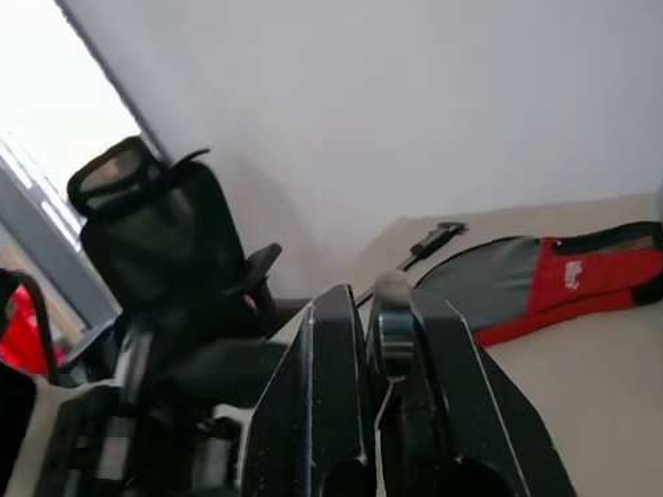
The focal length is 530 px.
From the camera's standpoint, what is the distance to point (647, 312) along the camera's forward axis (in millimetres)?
438

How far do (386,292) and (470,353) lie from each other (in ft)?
0.05

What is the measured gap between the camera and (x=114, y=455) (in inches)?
6.54

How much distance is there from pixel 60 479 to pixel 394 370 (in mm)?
152

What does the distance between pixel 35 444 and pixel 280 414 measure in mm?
147

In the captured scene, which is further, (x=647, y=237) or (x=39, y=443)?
(x=647, y=237)

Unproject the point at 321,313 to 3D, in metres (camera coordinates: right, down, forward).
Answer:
(-0.002, 0.010, 0.082)

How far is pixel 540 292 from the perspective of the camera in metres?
0.51

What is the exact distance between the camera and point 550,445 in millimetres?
62

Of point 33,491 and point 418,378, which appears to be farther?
point 33,491

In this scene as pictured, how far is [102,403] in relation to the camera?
0.17 meters

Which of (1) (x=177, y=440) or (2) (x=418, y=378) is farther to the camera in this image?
(1) (x=177, y=440)

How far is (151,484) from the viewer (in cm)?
17.1

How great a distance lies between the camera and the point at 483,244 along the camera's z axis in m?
0.65

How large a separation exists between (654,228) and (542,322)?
0.446ft

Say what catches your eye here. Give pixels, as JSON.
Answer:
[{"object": "window", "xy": [25, 114]}]

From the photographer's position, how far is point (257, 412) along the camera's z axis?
0.07 meters

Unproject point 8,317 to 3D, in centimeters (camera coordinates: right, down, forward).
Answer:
(-11.4, 2.4, 18.1)
